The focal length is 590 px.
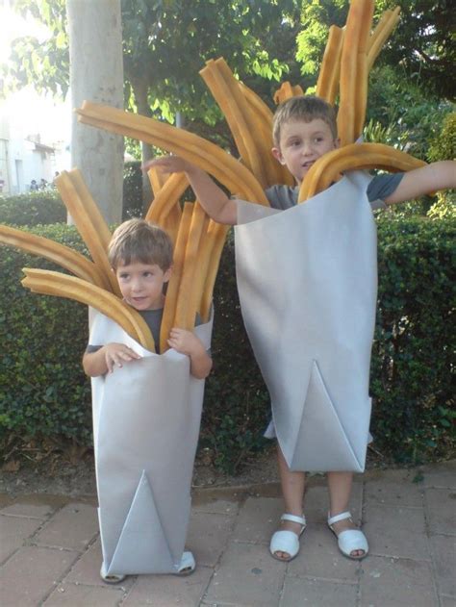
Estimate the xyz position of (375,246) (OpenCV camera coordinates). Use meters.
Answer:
(0.57, -0.22, 2.29)

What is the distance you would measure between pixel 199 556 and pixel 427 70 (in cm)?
711

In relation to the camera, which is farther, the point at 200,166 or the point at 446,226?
the point at 446,226

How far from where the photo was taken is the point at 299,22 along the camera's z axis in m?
19.3

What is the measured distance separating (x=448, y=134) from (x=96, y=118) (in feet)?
24.9

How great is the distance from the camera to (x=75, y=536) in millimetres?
2611

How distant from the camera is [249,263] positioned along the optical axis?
7.37ft

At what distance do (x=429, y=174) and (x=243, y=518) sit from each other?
1.71 m

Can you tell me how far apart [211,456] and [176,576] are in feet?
3.04

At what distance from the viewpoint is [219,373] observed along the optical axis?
9.71 ft

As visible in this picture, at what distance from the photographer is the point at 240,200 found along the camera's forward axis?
2.17m

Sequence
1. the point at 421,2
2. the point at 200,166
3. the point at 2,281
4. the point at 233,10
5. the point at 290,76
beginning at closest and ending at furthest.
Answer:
1. the point at 200,166
2. the point at 2,281
3. the point at 421,2
4. the point at 233,10
5. the point at 290,76

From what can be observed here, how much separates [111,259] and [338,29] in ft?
4.40

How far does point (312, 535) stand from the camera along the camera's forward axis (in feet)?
8.39

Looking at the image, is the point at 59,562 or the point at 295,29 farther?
the point at 295,29

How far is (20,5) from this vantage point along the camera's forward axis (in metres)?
7.30

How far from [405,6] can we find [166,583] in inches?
259

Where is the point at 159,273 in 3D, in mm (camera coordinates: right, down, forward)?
(-251, -109, 2145)

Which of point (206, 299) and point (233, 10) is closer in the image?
point (206, 299)

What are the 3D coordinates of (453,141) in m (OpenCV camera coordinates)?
(3.22, -2.31, 8.39)

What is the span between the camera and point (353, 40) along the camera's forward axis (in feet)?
7.30

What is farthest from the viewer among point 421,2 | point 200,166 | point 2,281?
point 421,2

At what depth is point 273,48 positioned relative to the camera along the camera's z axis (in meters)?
19.6
